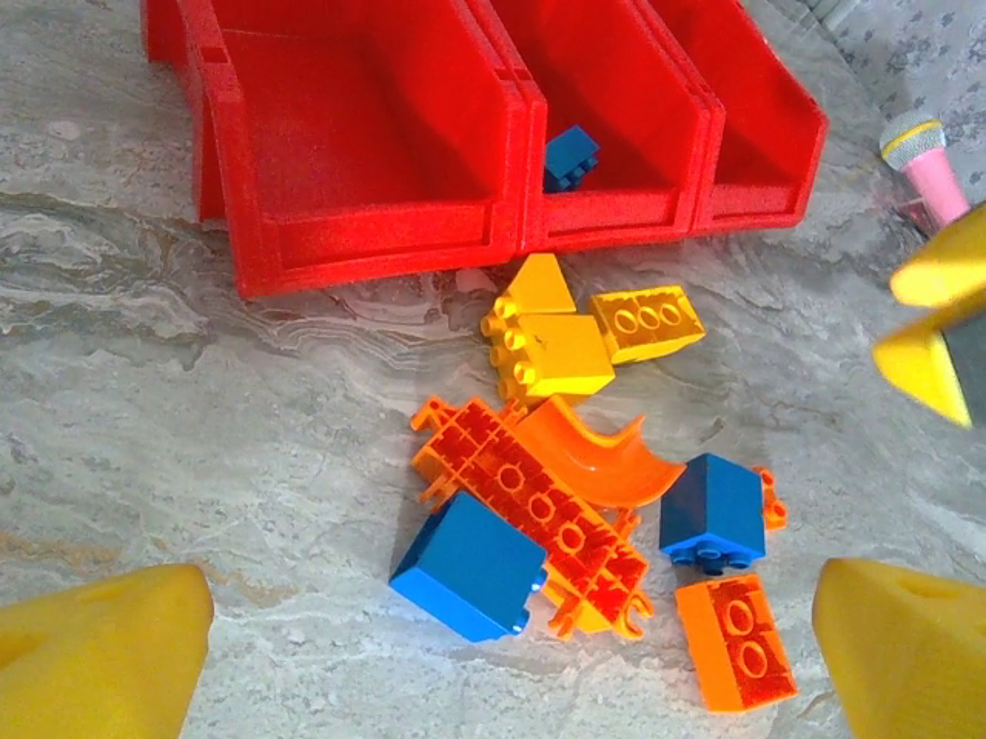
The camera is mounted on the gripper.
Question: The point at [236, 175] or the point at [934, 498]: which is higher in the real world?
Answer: It's the point at [236, 175].

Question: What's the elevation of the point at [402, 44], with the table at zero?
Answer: It's 3.7 cm up.

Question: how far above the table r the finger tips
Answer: The drop is 13.1 cm.

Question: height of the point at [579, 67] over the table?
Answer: It's 3.4 cm up.

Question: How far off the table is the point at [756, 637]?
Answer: It's 1.9 cm up.

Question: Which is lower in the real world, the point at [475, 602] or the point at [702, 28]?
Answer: The point at [475, 602] is lower.

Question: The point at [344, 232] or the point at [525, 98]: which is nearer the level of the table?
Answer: The point at [344, 232] is lower.

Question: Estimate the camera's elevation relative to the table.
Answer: The camera is at 22.0 cm.

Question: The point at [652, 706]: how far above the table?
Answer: Its height is 0.0 cm.

